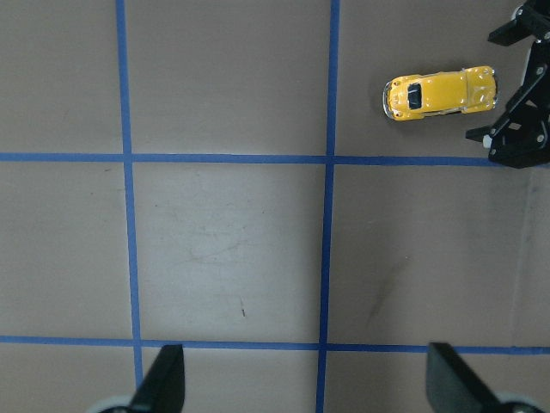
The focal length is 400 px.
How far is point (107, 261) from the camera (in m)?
0.499
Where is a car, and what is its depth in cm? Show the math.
Position in the image: (415, 96)
Endpoints: (437, 73), (442, 114)
Size in pixels = √((442 - 437)² + (114 - 73)²) = 41 px
Actual size ≈ 4.1 cm
Distance = focal length × actual size / size in pixels = 400 × 4.1 / 41 = 40.0 cm
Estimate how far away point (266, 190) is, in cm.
47.8
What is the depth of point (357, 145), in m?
0.466
